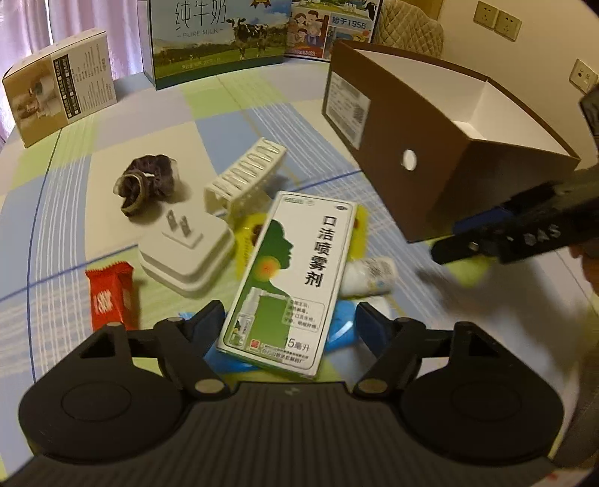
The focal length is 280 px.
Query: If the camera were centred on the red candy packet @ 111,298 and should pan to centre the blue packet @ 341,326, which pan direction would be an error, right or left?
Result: left
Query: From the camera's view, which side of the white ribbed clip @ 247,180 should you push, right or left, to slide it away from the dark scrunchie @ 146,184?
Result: left
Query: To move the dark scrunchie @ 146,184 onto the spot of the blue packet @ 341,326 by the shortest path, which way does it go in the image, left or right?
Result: right
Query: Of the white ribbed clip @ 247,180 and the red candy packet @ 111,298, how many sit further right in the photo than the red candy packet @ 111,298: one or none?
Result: one
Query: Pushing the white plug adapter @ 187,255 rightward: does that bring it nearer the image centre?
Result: yes
